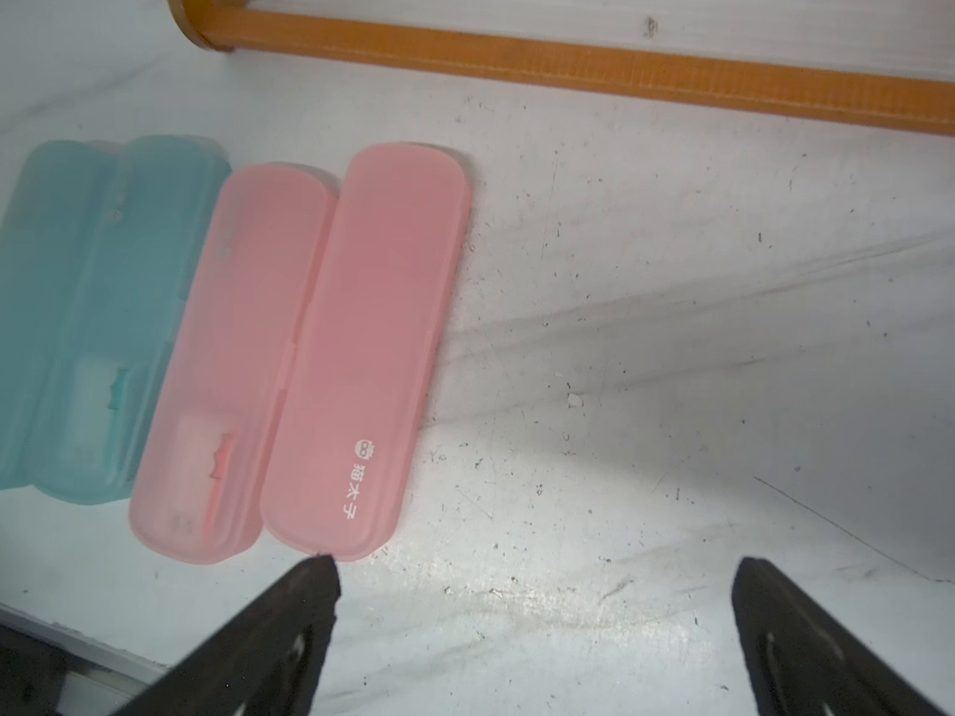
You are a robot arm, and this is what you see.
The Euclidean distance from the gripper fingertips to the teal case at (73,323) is 13.4 inches.
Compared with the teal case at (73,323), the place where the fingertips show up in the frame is lower.
